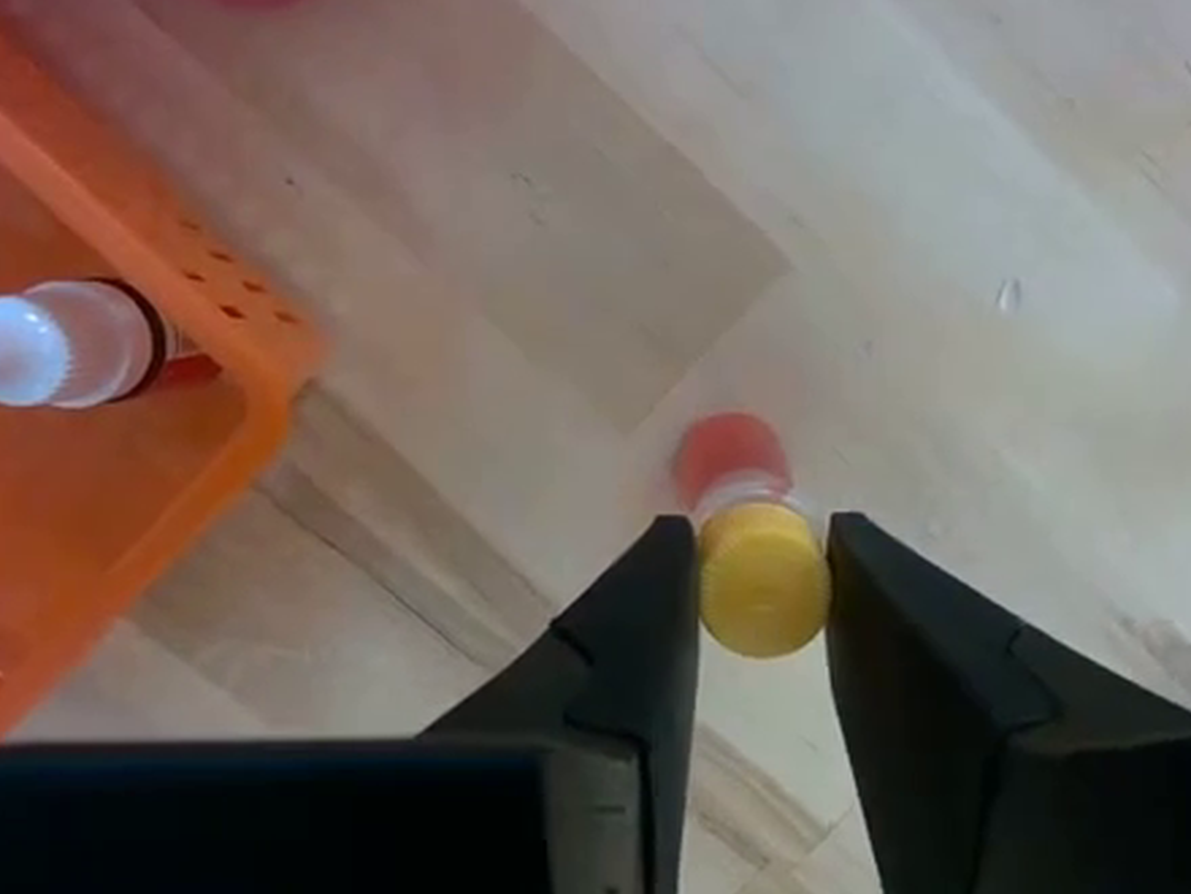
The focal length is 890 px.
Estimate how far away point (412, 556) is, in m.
0.16
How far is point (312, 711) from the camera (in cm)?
16.7
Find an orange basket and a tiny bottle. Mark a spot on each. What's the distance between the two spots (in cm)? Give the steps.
Orange basket: pixel (14, 513), depth ≈ 15.8 cm
Tiny bottle: pixel (69, 345), depth ≈ 11.3 cm
Offset in the image plane ≈ 5.0 cm
Depth offset = 15.8 - 11.3 = 4.5 cm
Total distance = sqrt(offset in the image plane^2 + depth offset^2) = sqrt(5.0^2 + 4.5^2) = 6.7 cm
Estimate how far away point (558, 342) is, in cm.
15.7
